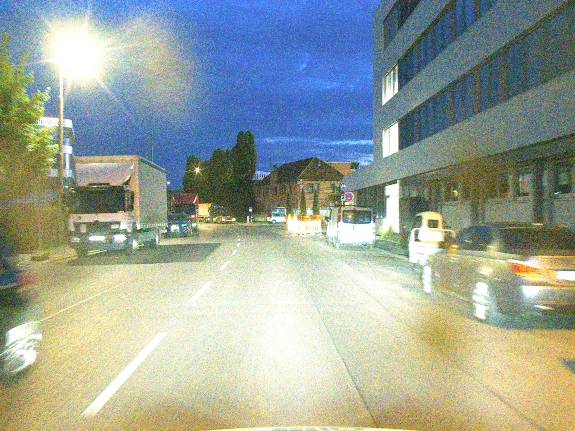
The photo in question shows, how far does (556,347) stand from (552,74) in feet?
41.4

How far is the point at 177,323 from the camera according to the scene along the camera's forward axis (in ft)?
27.9

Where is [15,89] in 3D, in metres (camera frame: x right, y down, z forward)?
(-12.23, -5.41, 26.05)

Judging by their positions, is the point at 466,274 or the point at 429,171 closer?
the point at 466,274

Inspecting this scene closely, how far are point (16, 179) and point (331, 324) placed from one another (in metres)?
20.1

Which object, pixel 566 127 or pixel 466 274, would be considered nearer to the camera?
pixel 466 274

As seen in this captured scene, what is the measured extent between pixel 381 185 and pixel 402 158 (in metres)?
6.89

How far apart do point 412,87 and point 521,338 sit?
26.0 m

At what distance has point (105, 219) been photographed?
72.2 feet

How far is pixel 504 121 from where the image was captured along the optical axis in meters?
19.7

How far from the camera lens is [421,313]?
9.49 m

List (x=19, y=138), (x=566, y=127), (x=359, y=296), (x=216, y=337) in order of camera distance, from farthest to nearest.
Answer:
(x=19, y=138) → (x=566, y=127) → (x=359, y=296) → (x=216, y=337)

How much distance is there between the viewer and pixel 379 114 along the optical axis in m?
40.9

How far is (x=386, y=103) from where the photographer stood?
3955cm

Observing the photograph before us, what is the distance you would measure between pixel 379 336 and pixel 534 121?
12.6 metres

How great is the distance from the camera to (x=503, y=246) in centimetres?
849

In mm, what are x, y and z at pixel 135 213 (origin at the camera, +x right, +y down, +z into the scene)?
(-6175, -89, 23529)

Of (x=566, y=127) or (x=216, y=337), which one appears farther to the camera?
(x=566, y=127)

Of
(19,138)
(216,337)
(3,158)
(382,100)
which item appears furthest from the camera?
(382,100)

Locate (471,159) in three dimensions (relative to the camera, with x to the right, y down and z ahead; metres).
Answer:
(7.26, -2.12, 22.87)

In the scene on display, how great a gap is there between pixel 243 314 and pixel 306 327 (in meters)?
1.50

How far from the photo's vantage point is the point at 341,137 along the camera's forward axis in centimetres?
3875

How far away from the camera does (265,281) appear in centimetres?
1393
